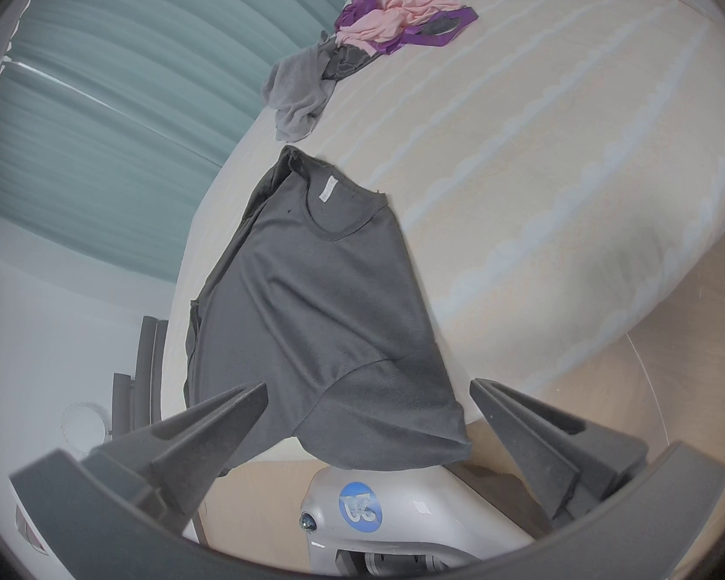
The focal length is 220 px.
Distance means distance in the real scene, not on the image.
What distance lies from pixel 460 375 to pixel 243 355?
296 millimetres

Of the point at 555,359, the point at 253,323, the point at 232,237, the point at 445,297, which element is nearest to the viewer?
the point at 555,359

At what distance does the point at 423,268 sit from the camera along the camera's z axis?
159 millimetres

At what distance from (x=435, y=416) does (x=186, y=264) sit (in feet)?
3.832

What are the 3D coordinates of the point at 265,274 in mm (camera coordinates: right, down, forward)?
(-137, -20, 302)

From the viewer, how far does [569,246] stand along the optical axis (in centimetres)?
10.0

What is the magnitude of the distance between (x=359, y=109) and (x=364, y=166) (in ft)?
0.474

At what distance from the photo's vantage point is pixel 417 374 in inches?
5.46

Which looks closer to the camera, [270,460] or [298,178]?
[270,460]

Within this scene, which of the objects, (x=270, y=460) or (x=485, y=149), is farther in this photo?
(x=270, y=460)

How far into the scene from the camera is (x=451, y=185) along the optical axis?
15.8cm

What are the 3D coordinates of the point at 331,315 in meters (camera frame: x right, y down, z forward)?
(-0.027, 0.023, 0.198)

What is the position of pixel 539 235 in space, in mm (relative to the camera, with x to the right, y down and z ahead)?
(108, -32, 112)

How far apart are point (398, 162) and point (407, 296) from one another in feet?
0.450

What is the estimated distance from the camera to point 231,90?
982mm

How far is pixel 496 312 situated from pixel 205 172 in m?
1.998

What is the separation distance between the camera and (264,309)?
28.0 cm

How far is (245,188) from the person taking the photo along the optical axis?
523 mm

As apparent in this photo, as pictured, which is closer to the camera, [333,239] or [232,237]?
[333,239]

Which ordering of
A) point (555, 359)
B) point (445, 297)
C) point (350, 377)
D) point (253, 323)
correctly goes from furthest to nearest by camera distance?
point (253, 323) > point (350, 377) > point (445, 297) > point (555, 359)

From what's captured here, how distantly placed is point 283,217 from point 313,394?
0.239 meters

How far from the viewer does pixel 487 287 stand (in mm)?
127

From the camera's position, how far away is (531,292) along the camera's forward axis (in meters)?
0.111
